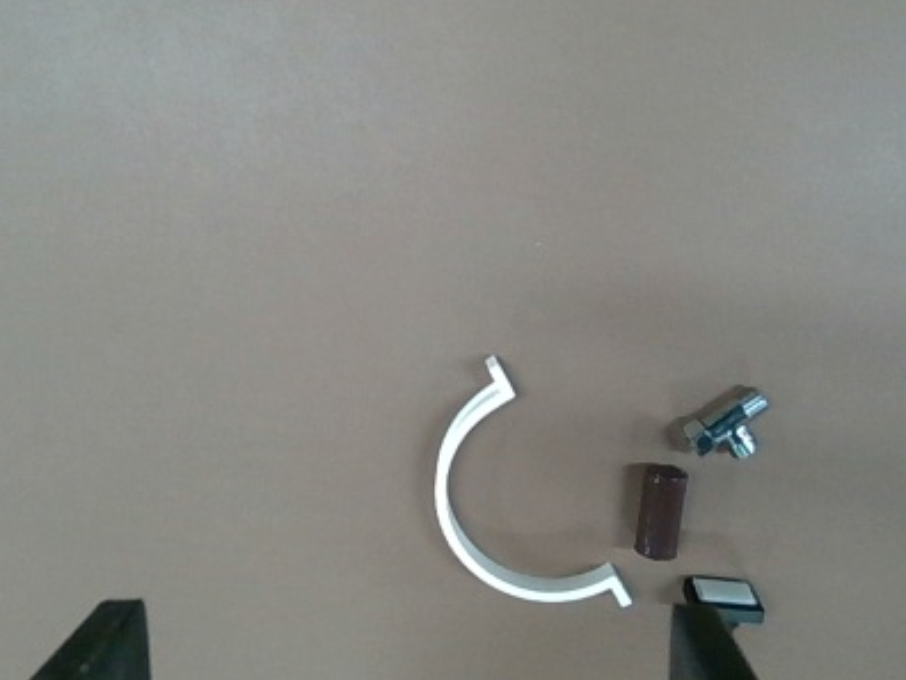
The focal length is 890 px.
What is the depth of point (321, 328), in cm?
60.9
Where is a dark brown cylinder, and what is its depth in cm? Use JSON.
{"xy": [664, 481], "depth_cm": 60.8}
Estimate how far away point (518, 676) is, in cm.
65.3
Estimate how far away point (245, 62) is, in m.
0.579
